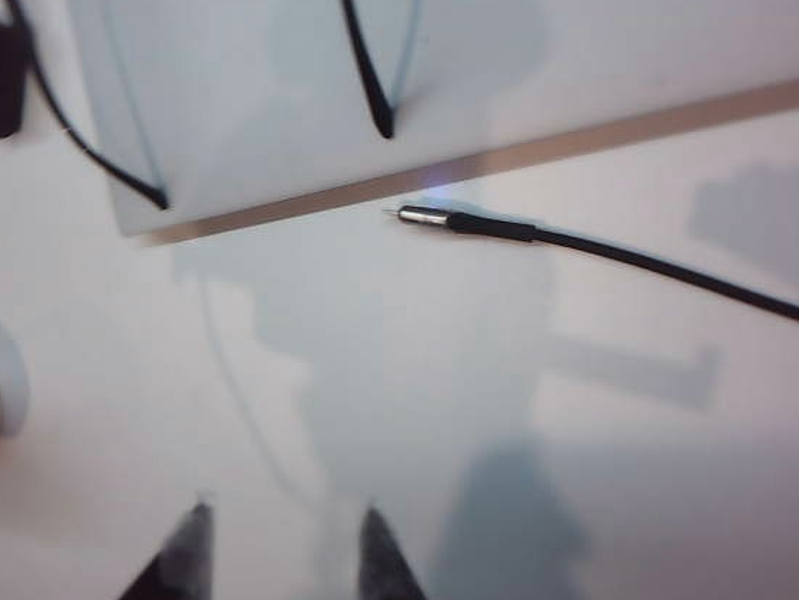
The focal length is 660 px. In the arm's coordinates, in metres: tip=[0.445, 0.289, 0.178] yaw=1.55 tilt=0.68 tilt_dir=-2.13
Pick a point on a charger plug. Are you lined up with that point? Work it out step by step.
Charger plug: pixel (426, 216)
Where the gripper would land if it went straight down: (575, 302)
Gap right in the image ≈ -0.050 m
Gap up in the image ≈ 0.022 m
Image right, in the arm's axes = (cos(yaw), sin(yaw)) = (cos(1.55), sin(1.55)) = (0.021, 1.000)
Image up, in the arm's axes = (-sin(yaw), cos(yaw)) = (-1.000, 0.021)
Move = gap right × image right + gap up × image up = -0.050 × (0.021, 1.000) + 0.022 × (-1.000, 0.021) = (-0.023, -0.050) m
Goal = tip + move = (0.445, 0.289) + (-0.023, -0.050) = (0.422, 0.239) m
Distance to move = √((-0.023)² + (-0.050)²) = 0.055 m
Lined up (within 0.02 m)? 0.055 ≥ 0.02, so no
